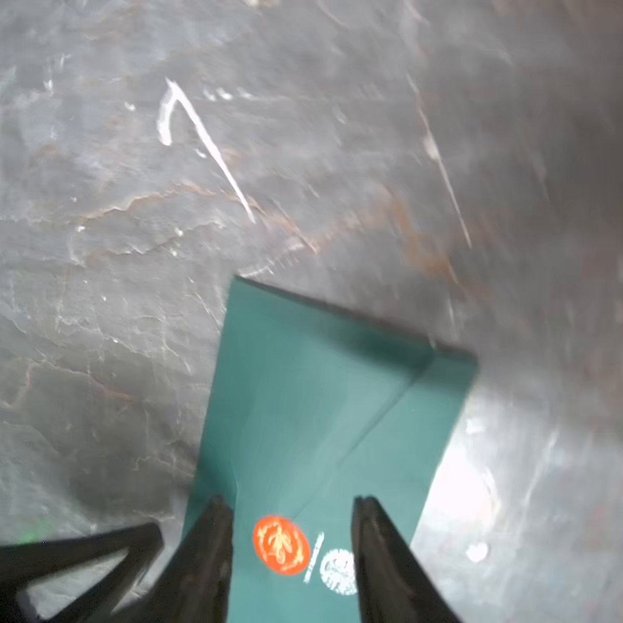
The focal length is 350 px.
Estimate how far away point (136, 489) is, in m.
0.199
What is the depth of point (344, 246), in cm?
14.1
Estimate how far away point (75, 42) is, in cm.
16.6
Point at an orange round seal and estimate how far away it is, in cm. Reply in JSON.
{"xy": [281, 544], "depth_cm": 17.3}
